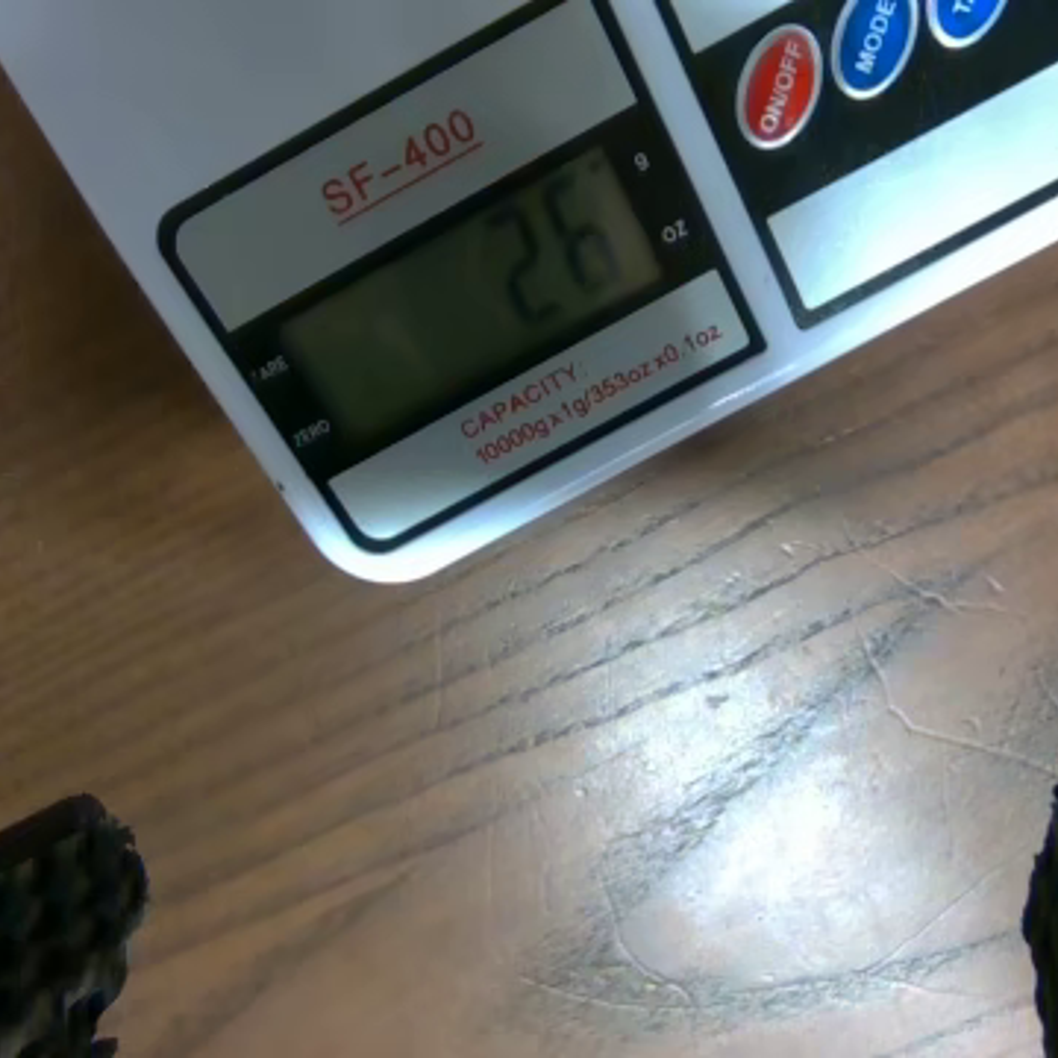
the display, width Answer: approx. 2.1 centimetres
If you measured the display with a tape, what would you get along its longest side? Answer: approx. 5.1 centimetres
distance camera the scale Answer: approx. 13.2 centimetres
